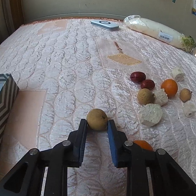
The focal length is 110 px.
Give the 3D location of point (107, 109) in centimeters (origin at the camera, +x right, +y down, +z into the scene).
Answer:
(1.2, 1.5, 14.5)

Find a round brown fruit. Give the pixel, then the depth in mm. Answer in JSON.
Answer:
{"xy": [97, 119], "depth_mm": 116}

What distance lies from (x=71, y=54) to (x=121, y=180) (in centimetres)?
23.3

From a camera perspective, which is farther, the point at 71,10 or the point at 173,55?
the point at 71,10

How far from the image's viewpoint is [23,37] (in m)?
0.270

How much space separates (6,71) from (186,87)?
412mm

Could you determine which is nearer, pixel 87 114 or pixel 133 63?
pixel 87 114

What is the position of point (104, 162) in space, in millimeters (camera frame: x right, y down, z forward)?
(7, 71, 106)

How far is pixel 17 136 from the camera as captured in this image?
0.106 meters

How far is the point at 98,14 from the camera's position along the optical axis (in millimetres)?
541

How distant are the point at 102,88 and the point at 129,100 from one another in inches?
1.80

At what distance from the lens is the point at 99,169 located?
0.100 m

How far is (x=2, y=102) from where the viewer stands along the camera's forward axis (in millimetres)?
102

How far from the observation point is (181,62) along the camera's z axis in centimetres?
26.3

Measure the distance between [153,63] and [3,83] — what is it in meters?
0.313

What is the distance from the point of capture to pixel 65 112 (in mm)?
136

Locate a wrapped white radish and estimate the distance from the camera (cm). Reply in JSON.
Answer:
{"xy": [155, 30], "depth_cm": 30.2}

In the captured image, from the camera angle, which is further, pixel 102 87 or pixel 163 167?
pixel 102 87

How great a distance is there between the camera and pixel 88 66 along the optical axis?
0.633 feet
